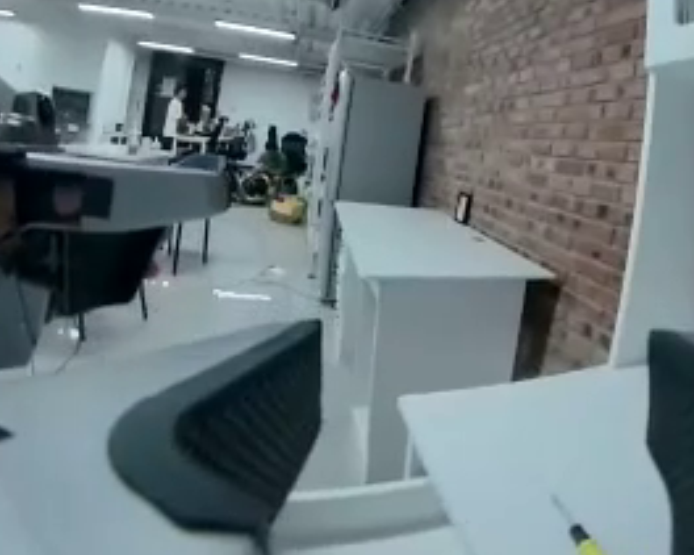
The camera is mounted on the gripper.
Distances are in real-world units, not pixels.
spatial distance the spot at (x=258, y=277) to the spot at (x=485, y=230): 1.86 meters.
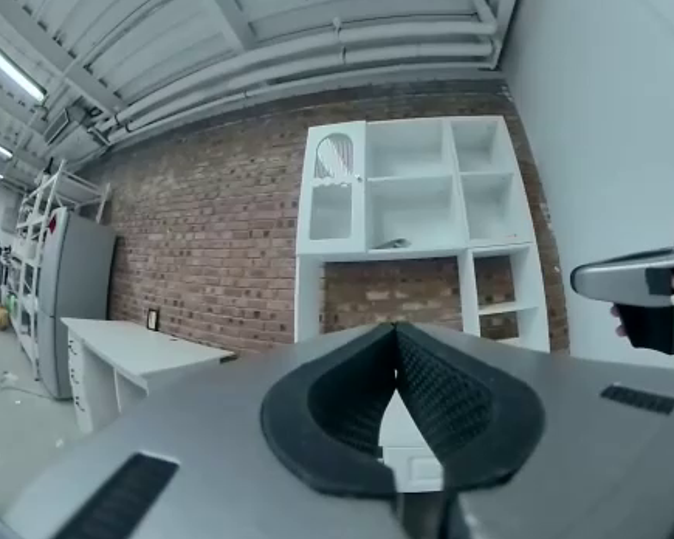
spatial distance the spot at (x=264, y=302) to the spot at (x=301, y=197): 0.69 meters.
